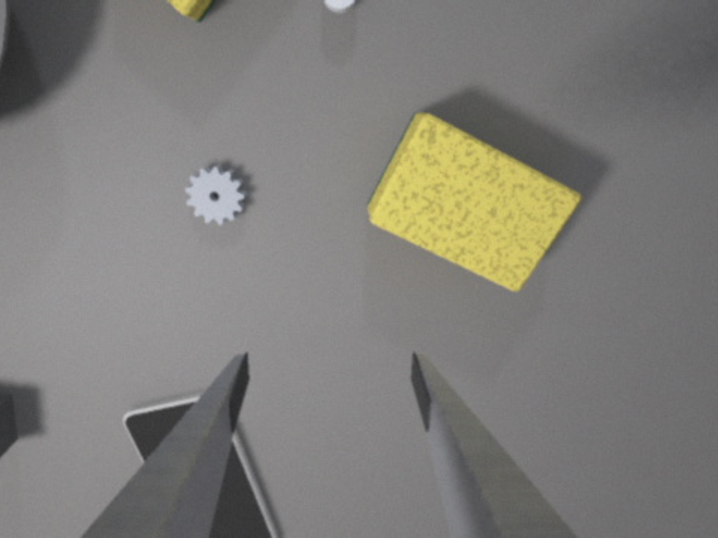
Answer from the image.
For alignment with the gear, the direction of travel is left.
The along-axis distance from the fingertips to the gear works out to 6 inches.
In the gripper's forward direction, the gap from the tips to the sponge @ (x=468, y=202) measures 5 inches.
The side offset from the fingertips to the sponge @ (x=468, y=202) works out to 3 inches right.
